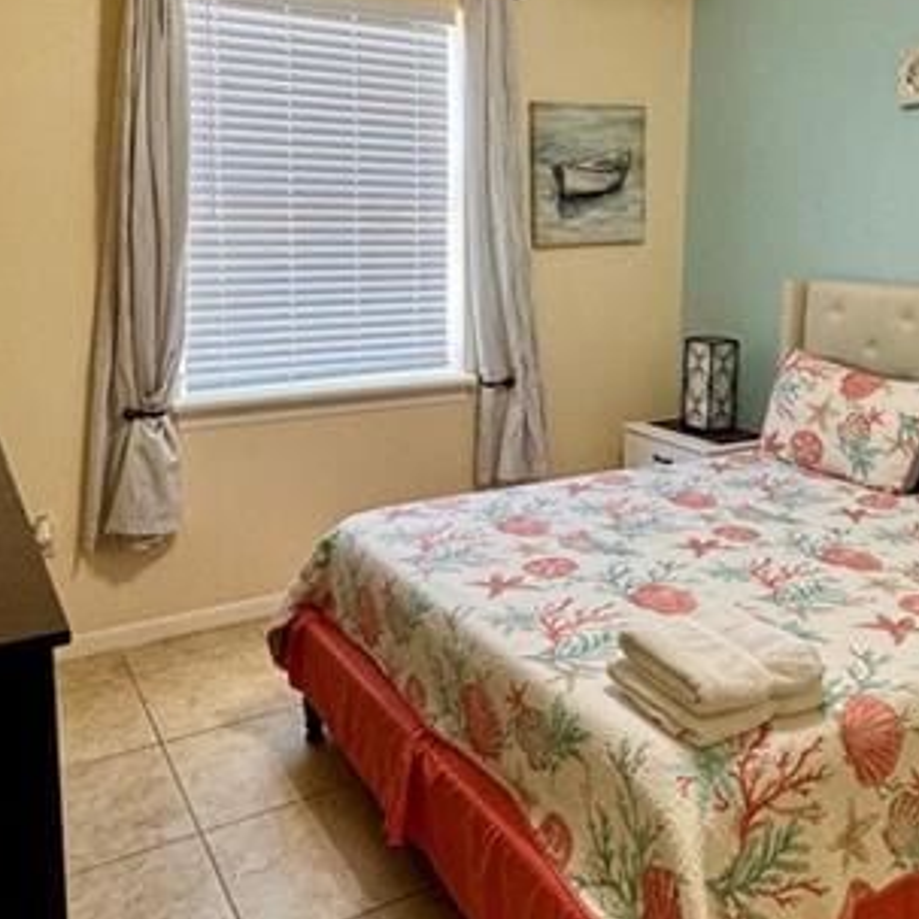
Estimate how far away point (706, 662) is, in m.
1.442
